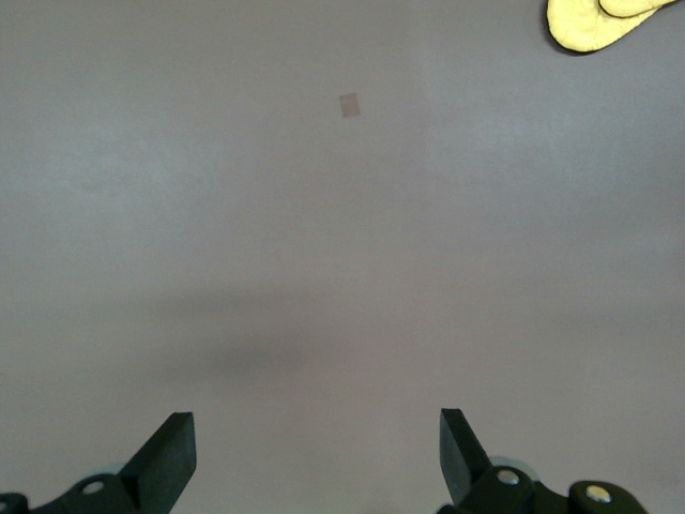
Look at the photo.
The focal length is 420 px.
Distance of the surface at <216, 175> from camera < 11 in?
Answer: Nope
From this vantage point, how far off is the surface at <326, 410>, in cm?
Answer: About 61.7 cm
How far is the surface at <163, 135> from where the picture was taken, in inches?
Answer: About 22.8 in
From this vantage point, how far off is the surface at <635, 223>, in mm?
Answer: About 551 mm
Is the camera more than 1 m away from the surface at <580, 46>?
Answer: Nope
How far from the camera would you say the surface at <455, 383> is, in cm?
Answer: About 59.8 cm
